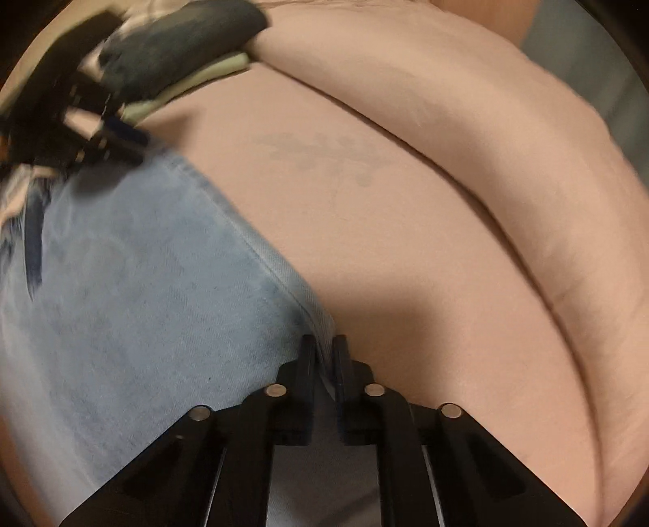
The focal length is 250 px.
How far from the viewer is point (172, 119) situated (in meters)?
0.172

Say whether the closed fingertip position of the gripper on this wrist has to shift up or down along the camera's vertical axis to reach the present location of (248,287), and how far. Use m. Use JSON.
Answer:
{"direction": "up", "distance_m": 0.032}

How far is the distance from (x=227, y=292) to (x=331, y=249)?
0.187 ft

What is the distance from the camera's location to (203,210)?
0.441 feet

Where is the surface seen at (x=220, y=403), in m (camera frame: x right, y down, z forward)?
(-0.048, 0.058, 0.100)

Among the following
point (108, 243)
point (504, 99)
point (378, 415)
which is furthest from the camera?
point (108, 243)

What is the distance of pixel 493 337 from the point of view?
116 mm

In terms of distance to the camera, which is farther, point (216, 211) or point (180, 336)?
point (216, 211)

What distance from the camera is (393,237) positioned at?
0.444 feet

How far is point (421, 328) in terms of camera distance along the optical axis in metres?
0.117

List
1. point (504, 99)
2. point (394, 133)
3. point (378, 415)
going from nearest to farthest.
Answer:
point (378, 415) → point (504, 99) → point (394, 133)

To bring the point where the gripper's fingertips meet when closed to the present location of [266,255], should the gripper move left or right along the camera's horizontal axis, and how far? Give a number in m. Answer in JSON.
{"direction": "left", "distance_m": 0.031}

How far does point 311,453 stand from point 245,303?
0.255 ft

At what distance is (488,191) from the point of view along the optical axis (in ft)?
0.416

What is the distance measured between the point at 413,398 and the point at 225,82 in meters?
0.330

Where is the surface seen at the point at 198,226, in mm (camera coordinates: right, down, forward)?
(-72, -31, 131)

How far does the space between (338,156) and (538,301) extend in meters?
0.173

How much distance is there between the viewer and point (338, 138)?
16.5cm

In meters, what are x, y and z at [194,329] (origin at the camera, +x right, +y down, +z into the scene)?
(-0.064, 0.025, 0.111)

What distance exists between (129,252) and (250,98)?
0.174 metres

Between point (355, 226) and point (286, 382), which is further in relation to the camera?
point (355, 226)

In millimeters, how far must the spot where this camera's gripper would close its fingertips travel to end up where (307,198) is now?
85

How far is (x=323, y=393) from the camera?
0.343 ft

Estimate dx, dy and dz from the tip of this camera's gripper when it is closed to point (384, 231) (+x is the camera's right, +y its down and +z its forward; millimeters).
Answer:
(33, -63, 7)

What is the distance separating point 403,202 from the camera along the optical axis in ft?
0.478

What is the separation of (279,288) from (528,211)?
0.487 ft

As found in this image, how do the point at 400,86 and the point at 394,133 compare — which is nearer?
the point at 400,86
